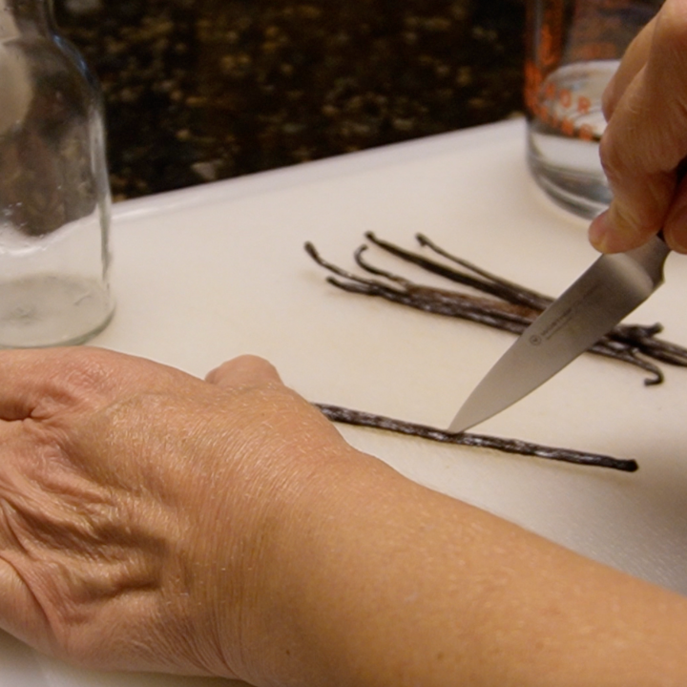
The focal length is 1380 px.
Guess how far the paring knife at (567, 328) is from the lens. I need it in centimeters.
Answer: About 44 cm from the camera.
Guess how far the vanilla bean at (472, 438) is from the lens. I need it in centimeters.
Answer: About 45 cm from the camera.
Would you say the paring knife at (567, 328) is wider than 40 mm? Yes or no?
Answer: no
